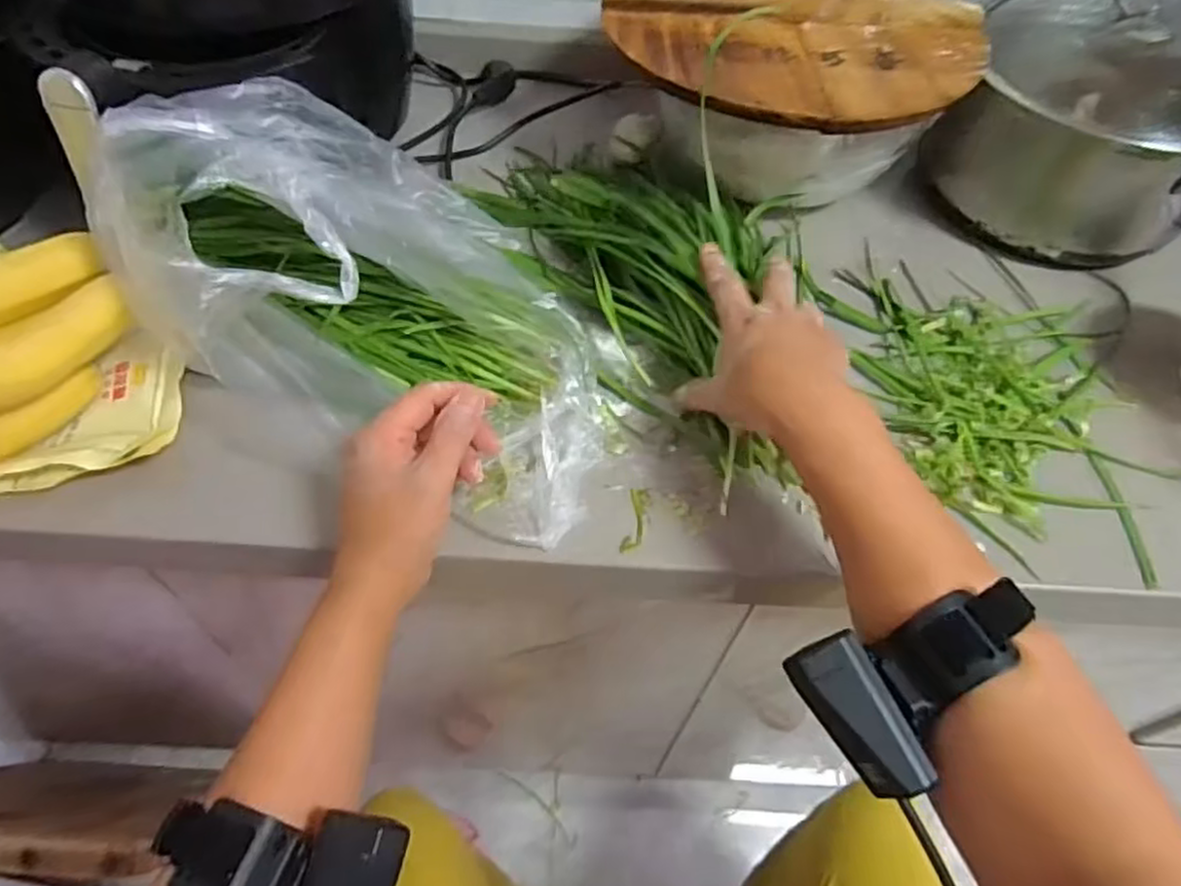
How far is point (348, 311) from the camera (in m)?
0.40
